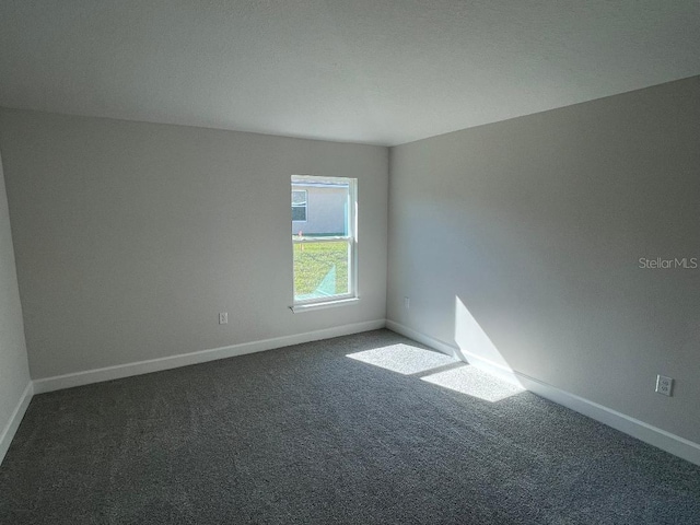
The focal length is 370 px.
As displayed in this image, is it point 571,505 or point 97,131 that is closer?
point 571,505

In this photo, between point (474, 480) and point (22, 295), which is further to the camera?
point (22, 295)

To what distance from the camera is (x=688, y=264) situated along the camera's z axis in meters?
2.18

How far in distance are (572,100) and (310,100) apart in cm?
180

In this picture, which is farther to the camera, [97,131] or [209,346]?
[209,346]

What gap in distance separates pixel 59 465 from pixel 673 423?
3.69 metres

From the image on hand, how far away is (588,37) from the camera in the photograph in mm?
1657

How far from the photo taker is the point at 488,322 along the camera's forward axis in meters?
3.41

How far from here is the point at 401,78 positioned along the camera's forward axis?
86.4 inches

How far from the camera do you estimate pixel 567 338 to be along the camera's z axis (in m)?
2.82

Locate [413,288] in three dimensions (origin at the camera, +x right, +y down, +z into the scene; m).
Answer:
(0.73, 0.29, 4.28)

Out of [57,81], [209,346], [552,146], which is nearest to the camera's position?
[57,81]

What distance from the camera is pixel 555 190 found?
2.82m

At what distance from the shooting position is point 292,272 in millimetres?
4098

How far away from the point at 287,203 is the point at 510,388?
2.75 m

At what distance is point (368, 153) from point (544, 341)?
8.92ft

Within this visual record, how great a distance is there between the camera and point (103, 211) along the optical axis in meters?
3.14

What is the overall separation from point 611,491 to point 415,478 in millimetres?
1034

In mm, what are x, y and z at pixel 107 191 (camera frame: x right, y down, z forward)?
(-2040, -594, 3145)

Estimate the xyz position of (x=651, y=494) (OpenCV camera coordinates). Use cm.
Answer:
(158, 122, 196)

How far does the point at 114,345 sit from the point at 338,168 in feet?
9.18

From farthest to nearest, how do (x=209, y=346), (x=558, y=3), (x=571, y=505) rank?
(x=209, y=346), (x=571, y=505), (x=558, y=3)

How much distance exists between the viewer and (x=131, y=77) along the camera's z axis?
2172mm
